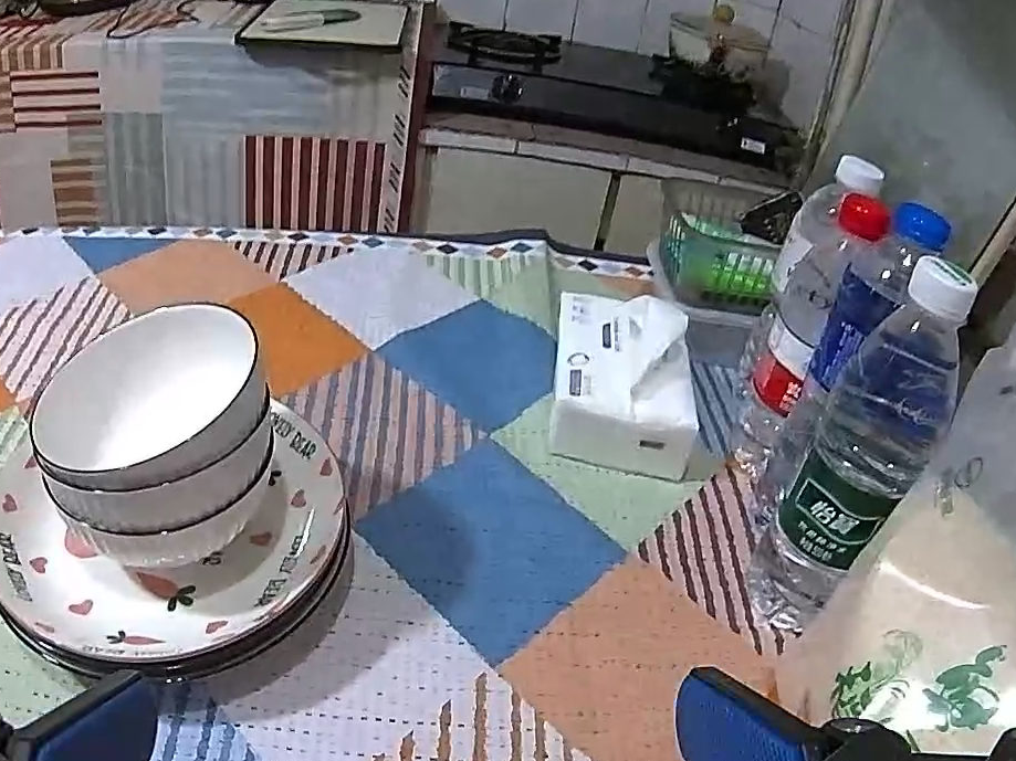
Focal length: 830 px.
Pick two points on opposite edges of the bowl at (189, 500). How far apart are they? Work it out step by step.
True size ≈ 10.0 cm
Edge pixels: (67, 515), (271, 456)
Apparent size = √((271 − 67)² + (515 − 456)²) = 212 px
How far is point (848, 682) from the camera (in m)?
0.292
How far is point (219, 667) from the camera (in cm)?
36.9
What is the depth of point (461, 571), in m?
0.462
